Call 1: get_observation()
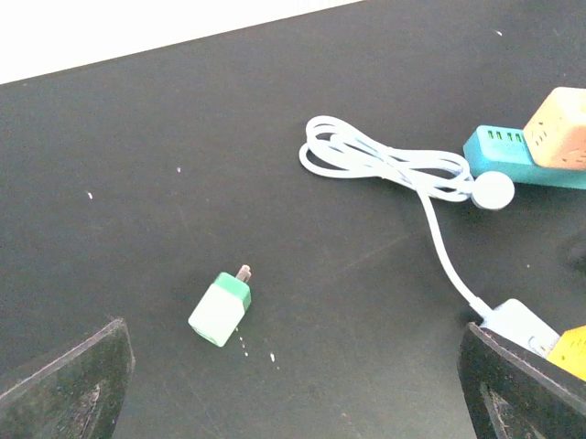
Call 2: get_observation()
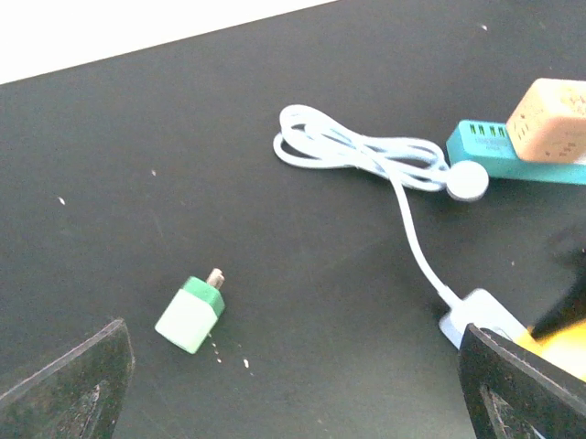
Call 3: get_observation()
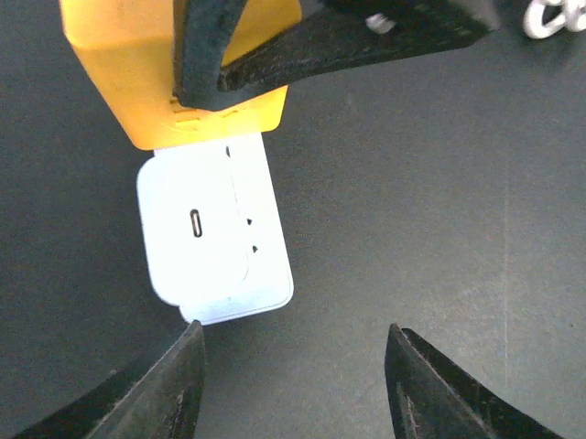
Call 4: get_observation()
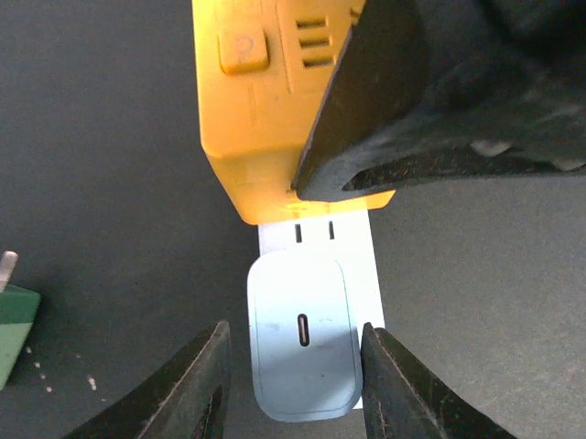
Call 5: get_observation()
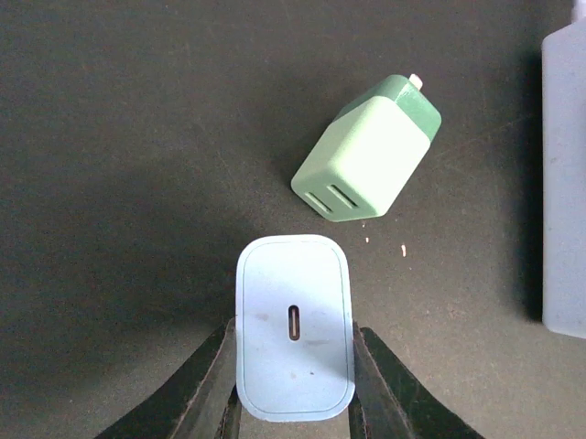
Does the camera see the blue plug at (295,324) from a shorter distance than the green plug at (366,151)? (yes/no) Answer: Yes.
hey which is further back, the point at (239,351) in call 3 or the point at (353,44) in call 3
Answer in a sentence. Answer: From the camera's viewpoint, the farther of the point at (239,351) in call 3 and the point at (353,44) in call 3 is the point at (239,351) in call 3.
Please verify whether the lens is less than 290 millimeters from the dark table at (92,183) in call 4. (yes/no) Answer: Yes.
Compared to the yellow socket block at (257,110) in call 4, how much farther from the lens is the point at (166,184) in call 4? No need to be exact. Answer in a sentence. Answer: The point at (166,184) in call 4 is farther from the camera than the yellow socket block at (257,110) in call 4 by 94 millimeters.
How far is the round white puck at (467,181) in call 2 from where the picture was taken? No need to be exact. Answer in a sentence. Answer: Seen from the camera, the round white puck at (467,181) in call 2 lies at a depth of 342 millimeters.
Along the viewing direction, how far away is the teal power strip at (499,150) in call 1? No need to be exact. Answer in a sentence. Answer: The estimated depth of the teal power strip at (499,150) in call 1 from the camera is 372 millimeters.
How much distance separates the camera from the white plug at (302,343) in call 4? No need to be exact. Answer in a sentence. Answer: Seen from the camera, the white plug at (302,343) in call 4 lies at a depth of 92 millimeters.
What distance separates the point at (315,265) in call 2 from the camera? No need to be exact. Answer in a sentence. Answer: The camera sees the point at (315,265) in call 2 at a depth of 318 millimeters.
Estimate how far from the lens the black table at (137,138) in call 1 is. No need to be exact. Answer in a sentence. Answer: The black table at (137,138) in call 1 has a depth from the camera of 379 millimeters.
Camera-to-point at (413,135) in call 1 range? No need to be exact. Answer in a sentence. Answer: Looking through the camera, the point at (413,135) in call 1 is about 415 millimeters away.
